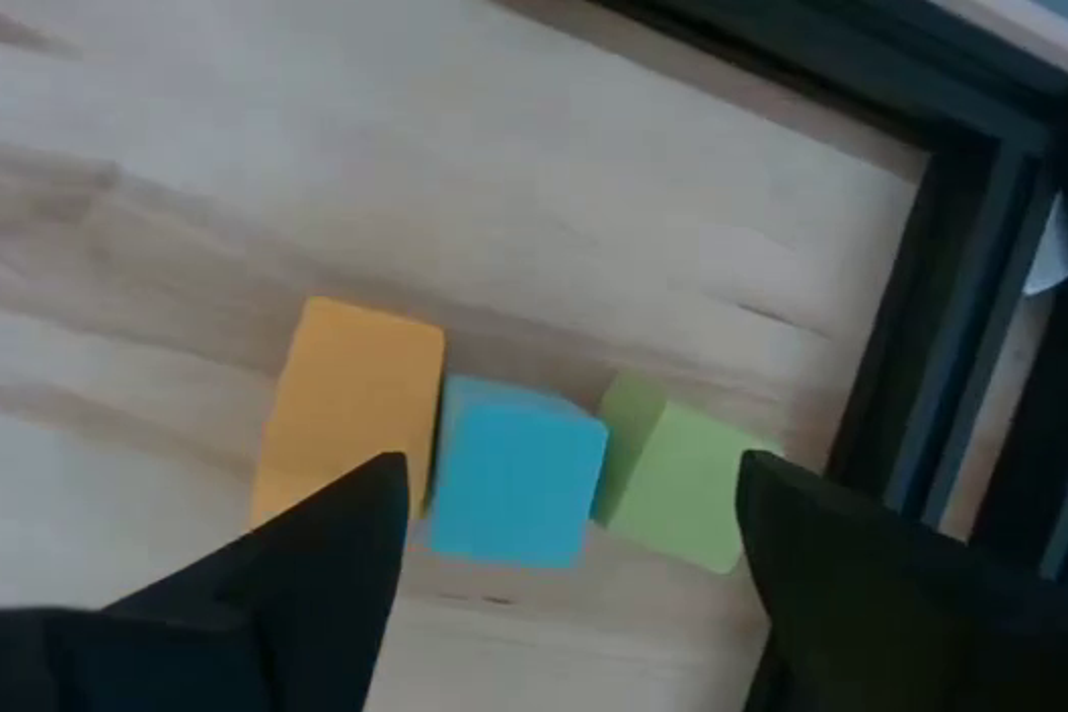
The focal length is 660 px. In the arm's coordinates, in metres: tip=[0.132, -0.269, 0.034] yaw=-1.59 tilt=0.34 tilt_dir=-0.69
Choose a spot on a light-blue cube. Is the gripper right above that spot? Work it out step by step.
Light-blue cube: at (509, 471)
Where the gripper would land: (559, 465)
Offset right in the picture ≈ -0.009 m
Offset up in the picture ≈ -0.001 m
Picture right, in the arm's axes = (cos(yaw), sin(yaw)) = (cos(-1.59), sin(-1.59)) = (-0.019, -1.000)
Picture up, in the arm's axes = (-sin(yaw), cos(yaw)) = (1.000, -0.019)
Move = offset right × picture right + offset up × picture up = -0.009 × (-0.019, -1.000) + (-0.001) × (1.000, -0.019) = (-0.001, 0.009) m
Goal = tip + move = (0.132, -0.269) + (-0.001, 0.009) = (0.131, -0.260) m
Length of the move = √((-0.001)² + 0.009²) = 0.009 m
Lined up (within 0.02 m)? 0.009 < 0.02, so yes
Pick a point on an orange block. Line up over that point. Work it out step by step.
Orange block: at (343, 406)
Where the gripper would land: (559, 465)
Offset right in the picture ≈ -0.038 m
Offset up in the picture ≈ 0.010 m
Picture right, in the arm's axes = (cos(yaw), sin(yaw)) = (cos(-1.59), sin(-1.59)) = (-0.019, -1.000)
Picture up, in the arm's axes = (-sin(yaw), cos(yaw)) = (1.000, -0.019)
Move = offset right × picture right + offset up × picture up = -0.038 × (-0.019, -1.000) + 0.010 × (1.000, -0.019) = (0.011, 0.038) m
Goal = tip + move = (0.132, -0.269) + (0.011, 0.038) = (0.143, -0.231) m
Length of the move = √(0.011² + 0.038²) = 0.040 m
Already lined up (within 0.02 m)? 0.040 ≥ 0.02, so no
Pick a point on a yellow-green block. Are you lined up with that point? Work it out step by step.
Yellow-green block: at (679, 483)
Where the gripper would land: (559, 465)
Offset right in the picture ≈ 0.025 m
Offset up in the picture ≈ -0.006 m
Picture right, in the arm's axes = (cos(yaw), sin(yaw)) = (cos(-1.59), sin(-1.59)) = (-0.019, -1.000)
Picture up, in the arm's axes = (-sin(yaw), cos(yaw)) = (1.000, -0.019)
Move = offset right × picture right + offset up × picture up = 0.025 × (-0.019, -1.000) + (-0.006) × (1.000, -0.019) = (-0.006, -0.025) m
Goal = tip + move = (0.132, -0.269) + (-0.006, -0.025) = (0.126, -0.294) m
Length of the move = √((-0.006)² + (-0.025)²) = 0.026 m
Lined up (within 0.02 m)? 0.026 ≥ 0.02, so no
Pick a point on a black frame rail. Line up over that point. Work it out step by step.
Black frame rail: at (961, 347)
Where the gripper would land: (559, 465)
Offset right in the picture ≈ 0.101 m
Offset up in the picture ≈ 0.020 m
Picture right, in the arm's axes = (cos(yaw), sin(yaw)) = (cos(-1.59), sin(-1.59)) = (-0.019, -1.000)
Picture up, in the arm's axes = (-sin(yaw), cos(yaw)) = (1.000, -0.019)
Move = offset right × picture right + offset up × picture up = 0.101 × (-0.019, -1.000) + 0.020 × (1.000, -0.019) = (0.018, -0.101) m
Goal = tip + move = (0.132, -0.269) + (0.018, -0.101) = (0.150, -0.370) m
Length of the move = √(0.018² + (-0.101)²) = 0.103 m
Already lined up (within 0.02 m)? 0.103 ≥ 0.02, so no
